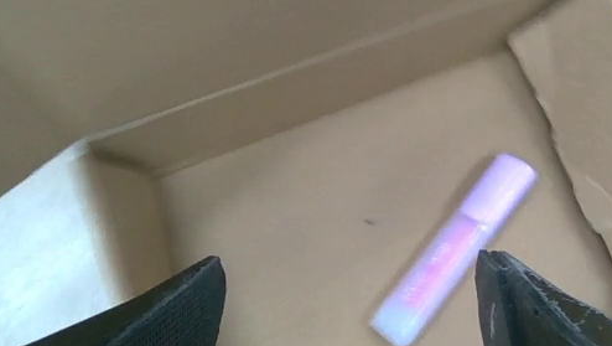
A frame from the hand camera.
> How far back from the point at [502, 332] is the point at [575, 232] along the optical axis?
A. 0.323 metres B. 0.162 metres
B. 0.162 metres
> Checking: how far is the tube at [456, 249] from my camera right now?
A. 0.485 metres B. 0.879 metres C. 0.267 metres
C. 0.267 metres
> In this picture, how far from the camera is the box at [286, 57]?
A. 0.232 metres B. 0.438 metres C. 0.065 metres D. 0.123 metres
A. 0.232 metres
